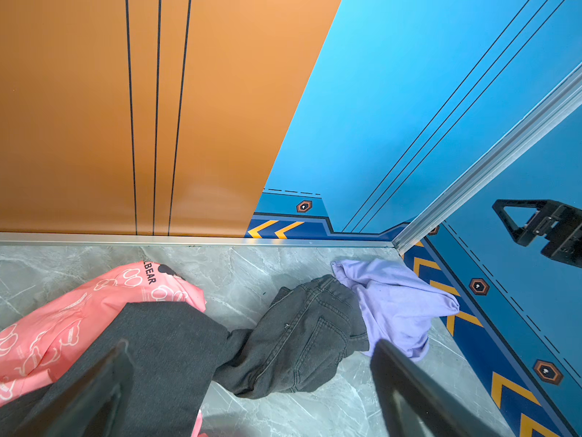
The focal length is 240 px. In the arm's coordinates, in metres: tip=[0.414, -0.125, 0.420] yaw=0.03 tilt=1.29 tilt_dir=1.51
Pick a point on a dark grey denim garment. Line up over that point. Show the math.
Dark grey denim garment: at (311, 328)
Where the gripper would land: below the image
Error right in the image: about 0.208 m
Error up in the image: about 0.157 m
Image right, in the arm's axes = (cos(yaw), sin(yaw)) = (cos(0.03), sin(0.03)) = (1.000, 0.030)
Image up, in the arm's axes = (-sin(yaw), cos(yaw)) = (-0.030, 1.000)
Move = error right * image right + error up * image up = 0.208 * (1.000, 0.030) + 0.157 * (-0.030, 1.000) = (0.203, 0.163) m
Goal = tip + move = (0.414, -0.125) + (0.203, 0.163) = (0.617, 0.038) m
Length of the move = sqrt(0.203^2 + 0.163^2) = 0.260 m
Lined up to begin with (within 0.02 m)? 0.260 >= 0.02, so no
